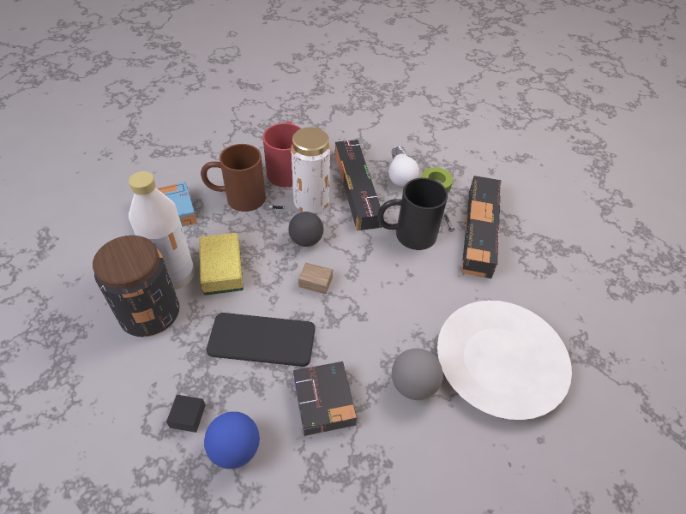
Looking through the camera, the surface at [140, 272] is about 65.9 centimeters away.
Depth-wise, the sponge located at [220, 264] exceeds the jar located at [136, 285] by 13.1 centimeters.
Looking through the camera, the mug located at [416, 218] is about 81.5 centimeters away.
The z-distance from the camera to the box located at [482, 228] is 85.3 centimeters.
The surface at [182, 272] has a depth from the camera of 78.4 centimeters.
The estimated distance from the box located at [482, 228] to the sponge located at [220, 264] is 41.7 centimeters.
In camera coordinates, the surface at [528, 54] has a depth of 127.1 centimeters.
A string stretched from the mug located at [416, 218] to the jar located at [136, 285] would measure 41.3 centimeters.
